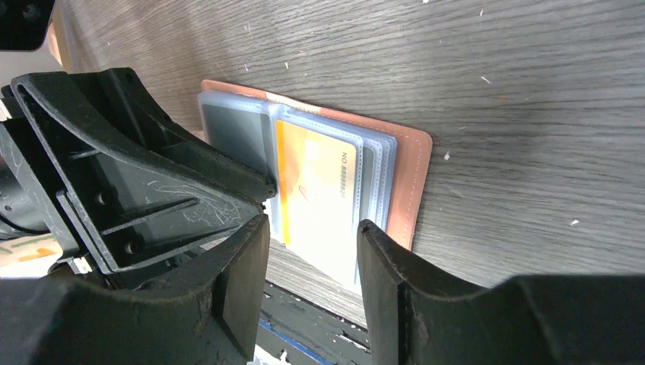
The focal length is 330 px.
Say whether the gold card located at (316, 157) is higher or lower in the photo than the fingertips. higher
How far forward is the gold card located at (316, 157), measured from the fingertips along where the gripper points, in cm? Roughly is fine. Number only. 4
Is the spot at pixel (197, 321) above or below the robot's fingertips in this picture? below
